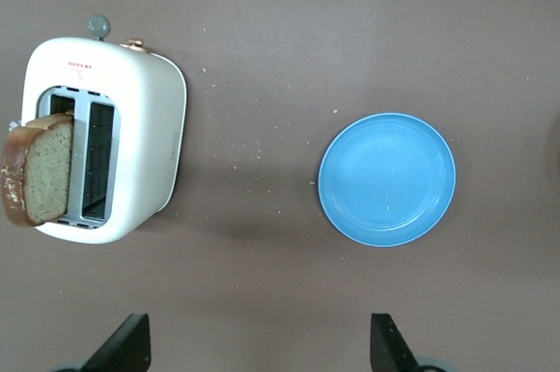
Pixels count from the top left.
**how far to strafe and how far to raise or lower to aim at the toaster at column 132, row 138
1: 151 mm left and 86 mm up 2: 151 mm right and 86 mm up 3: 151 mm left and 86 mm down 4: 151 mm right and 86 mm down**
1

**Question for the scene: gripper goes 600 mm ahead in its facing direction — is the toaster at column 132, row 138 still beyond it?
1: Yes 2: No**
2

